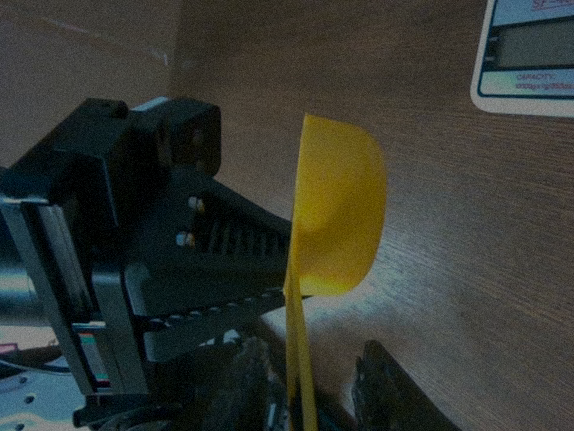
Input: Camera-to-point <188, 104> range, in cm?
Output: 20.2 cm
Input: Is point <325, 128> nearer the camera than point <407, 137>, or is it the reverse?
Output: point <325, 128>
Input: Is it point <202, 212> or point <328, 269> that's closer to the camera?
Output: point <328, 269>
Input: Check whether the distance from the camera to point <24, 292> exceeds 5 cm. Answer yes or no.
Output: yes
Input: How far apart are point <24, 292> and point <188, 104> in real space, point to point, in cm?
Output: 11.4 cm
